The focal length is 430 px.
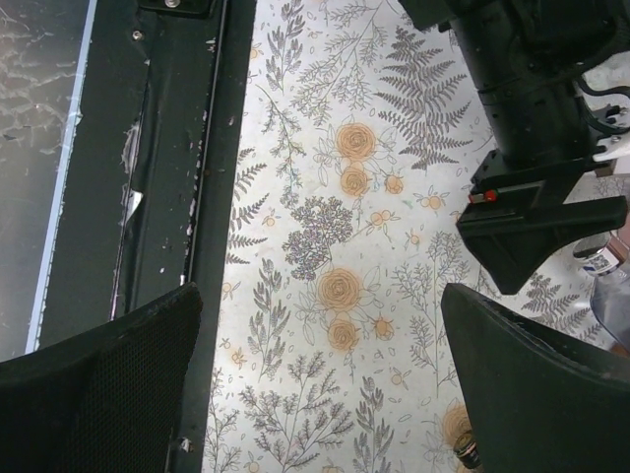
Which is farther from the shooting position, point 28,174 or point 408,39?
point 408,39

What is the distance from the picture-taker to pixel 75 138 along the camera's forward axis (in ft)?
1.333

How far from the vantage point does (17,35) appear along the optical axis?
42.0 cm

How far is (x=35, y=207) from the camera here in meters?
0.394

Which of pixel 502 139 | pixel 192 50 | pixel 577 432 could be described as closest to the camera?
pixel 577 432

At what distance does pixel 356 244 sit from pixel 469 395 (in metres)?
0.286

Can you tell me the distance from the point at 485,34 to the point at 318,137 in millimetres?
206

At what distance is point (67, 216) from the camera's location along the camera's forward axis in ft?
1.293

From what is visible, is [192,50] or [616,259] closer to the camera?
[616,259]

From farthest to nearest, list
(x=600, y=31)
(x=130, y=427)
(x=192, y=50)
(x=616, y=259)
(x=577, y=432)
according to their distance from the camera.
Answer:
(x=192, y=50) → (x=616, y=259) → (x=600, y=31) → (x=130, y=427) → (x=577, y=432)

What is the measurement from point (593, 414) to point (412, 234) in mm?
350

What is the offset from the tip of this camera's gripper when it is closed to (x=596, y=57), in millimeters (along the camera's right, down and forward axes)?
(140, -111, 62)

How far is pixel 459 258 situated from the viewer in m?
0.410

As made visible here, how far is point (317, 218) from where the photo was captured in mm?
410

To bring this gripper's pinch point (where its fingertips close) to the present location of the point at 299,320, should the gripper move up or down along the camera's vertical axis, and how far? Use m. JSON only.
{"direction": "down", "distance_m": 0.058}

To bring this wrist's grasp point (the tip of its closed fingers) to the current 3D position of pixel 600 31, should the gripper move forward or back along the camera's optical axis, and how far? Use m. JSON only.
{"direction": "forward", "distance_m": 0.052}

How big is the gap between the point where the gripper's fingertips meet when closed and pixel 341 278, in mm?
254

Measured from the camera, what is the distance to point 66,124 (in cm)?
40.8

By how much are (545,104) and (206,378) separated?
340 mm

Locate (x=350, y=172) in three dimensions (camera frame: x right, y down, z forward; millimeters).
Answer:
(36, -62, 419)

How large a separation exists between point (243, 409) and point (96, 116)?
0.307 metres

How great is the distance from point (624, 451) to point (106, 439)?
0.301 ft

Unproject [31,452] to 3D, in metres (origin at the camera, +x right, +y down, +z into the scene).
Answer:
(-0.043, 0.033, 0.065)

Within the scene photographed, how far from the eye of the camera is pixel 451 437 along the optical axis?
0.383m

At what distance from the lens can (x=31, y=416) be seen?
64 millimetres

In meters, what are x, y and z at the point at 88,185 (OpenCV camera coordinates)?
(-0.211, -0.047, 0.400)
